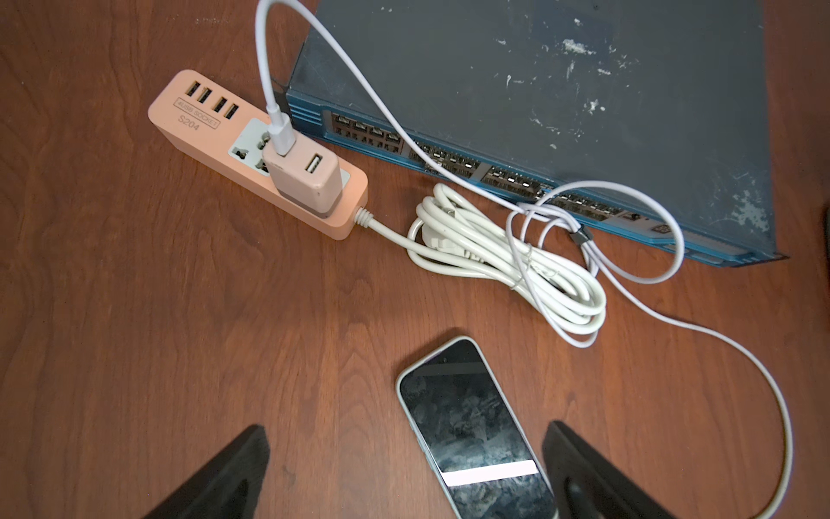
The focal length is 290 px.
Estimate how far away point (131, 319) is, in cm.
20.9
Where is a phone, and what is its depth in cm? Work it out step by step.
Pixel: (482, 460)
Edge pixels: (431, 466), (517, 421)
Size in pixels = sqrt((517 - 431)**2 + (466 - 421)**2) = 97 px
Real size ~ 7.4 cm
Distance from the camera = focal length * real size / size in pixels = 290 * 7.4 / 97 = 22.1 cm
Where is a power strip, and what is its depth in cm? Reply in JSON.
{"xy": [211, 125], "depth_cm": 21.1}
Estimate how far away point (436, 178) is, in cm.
26.4
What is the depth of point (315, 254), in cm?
23.6
